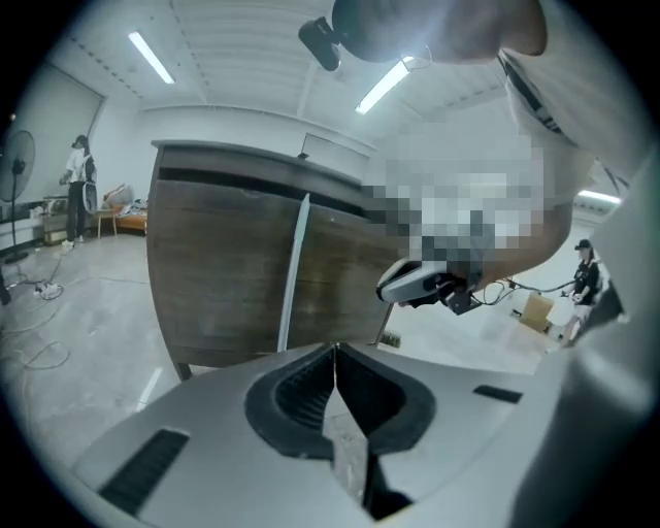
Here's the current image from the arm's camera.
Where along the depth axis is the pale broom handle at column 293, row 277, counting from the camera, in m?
0.393 metres
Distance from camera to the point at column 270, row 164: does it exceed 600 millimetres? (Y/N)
N
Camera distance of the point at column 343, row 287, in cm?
46.0 centimetres
